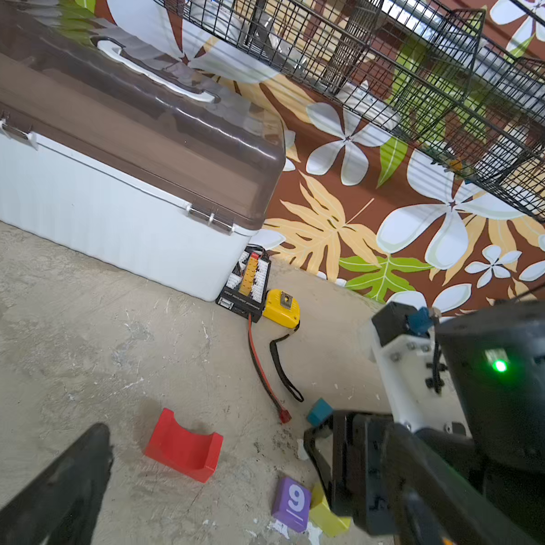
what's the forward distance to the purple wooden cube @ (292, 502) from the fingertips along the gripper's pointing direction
0.098m
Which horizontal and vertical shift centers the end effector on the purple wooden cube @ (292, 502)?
Right 0.043m, down 0.215m
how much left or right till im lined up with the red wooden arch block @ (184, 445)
Left 0.055m
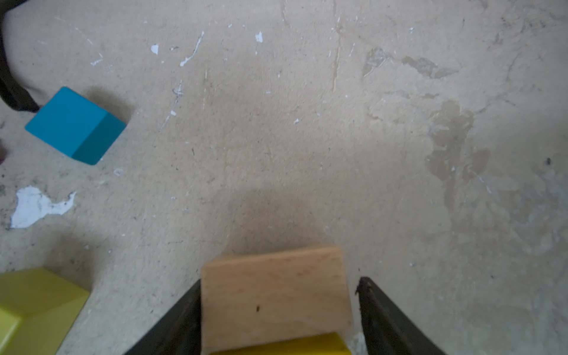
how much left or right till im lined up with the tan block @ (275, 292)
Left 0.002m
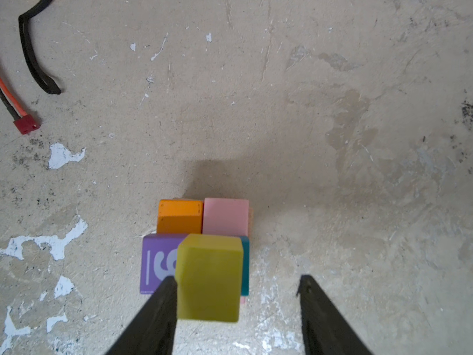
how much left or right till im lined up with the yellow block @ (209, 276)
Left 0.011m
